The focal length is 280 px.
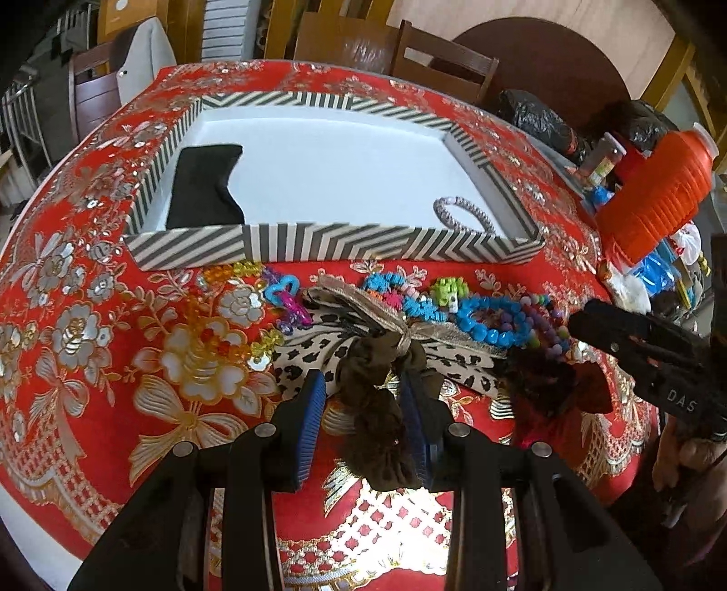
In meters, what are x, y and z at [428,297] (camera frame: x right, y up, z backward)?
(0.042, 0.005, -0.181)

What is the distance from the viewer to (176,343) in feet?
0.431

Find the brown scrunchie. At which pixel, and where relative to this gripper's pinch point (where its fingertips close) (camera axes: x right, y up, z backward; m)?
[377,409], offset (0.007, -0.016, 0.000)

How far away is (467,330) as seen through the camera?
0.165 m

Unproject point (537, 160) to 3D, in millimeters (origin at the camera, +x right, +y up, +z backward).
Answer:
(377, 315, -463)

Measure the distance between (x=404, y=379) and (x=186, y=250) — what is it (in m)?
0.137

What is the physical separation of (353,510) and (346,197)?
220 millimetres

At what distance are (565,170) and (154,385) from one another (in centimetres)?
89.6

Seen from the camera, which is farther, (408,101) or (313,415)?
(408,101)

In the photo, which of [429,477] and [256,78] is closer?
[429,477]

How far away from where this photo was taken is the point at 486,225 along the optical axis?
248mm

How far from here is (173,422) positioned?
0.366 ft

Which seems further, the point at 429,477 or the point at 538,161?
the point at 538,161

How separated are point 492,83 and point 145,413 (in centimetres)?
124.8

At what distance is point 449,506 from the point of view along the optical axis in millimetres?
126

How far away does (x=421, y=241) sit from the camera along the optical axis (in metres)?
0.180

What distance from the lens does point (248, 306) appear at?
155 mm

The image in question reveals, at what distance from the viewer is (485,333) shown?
161 mm
